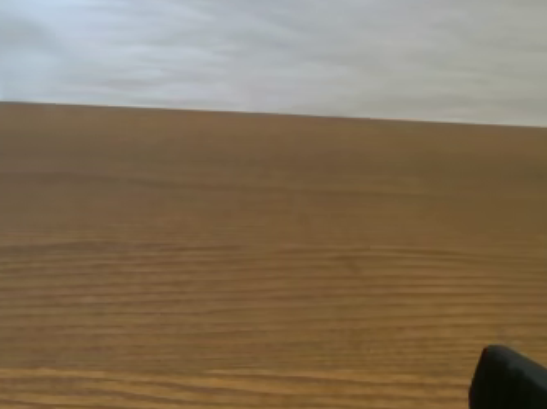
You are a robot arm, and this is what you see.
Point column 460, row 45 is ten centimetres above the table.
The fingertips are seventeen centimetres off the table.
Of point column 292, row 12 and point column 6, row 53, point column 292, row 12 is higher.
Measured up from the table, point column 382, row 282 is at zero centimetres.
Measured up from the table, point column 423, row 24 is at twelve centimetres.
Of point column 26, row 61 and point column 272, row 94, point column 272, row 94 is lower.
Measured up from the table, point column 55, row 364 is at zero centimetres.
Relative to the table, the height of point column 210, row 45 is eight centimetres.
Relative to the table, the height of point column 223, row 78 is four centimetres.
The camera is twenty-five centimetres above the table.
